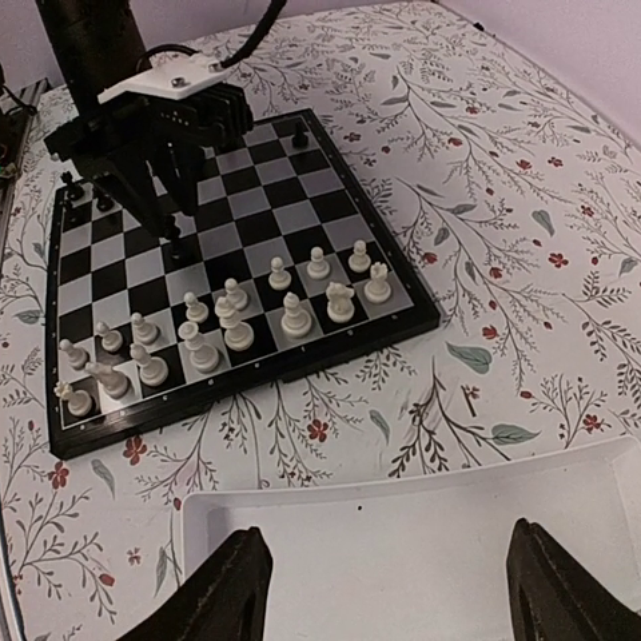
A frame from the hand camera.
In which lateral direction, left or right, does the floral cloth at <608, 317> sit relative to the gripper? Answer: The floral cloth at <608, 317> lies to the gripper's right.
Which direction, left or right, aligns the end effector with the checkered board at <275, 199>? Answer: Horizontally, the checkered board at <275, 199> is offset from the gripper to the left.
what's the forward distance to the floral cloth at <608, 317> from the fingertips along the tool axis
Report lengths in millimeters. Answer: The along-axis distance from the fingertips to the floral cloth at <608, 317> works out to 235 mm.
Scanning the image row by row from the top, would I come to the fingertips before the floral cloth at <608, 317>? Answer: Nope.
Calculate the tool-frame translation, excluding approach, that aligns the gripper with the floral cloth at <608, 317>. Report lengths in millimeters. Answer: The in-plane displacement from the gripper axis to the floral cloth at <608, 317> amounts to 180 mm right and 53 mm down.
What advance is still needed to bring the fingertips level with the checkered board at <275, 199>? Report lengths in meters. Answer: Along the gripper's pointing direction, the checkered board at <275, 199> lies ahead of the fingertips by 0.304 m.
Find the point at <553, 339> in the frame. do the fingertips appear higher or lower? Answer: In the frame, the fingertips appear lower than the point at <553, 339>.
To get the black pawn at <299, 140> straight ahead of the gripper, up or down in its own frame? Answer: In the tool frame, the vertical direction toward the black pawn at <299, 140> is up.
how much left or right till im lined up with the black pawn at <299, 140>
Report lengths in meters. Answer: Compared with the fingertips, the black pawn at <299, 140> sits off to the side by 0.074 m left.
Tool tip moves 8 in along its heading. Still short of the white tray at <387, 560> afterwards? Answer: Nope
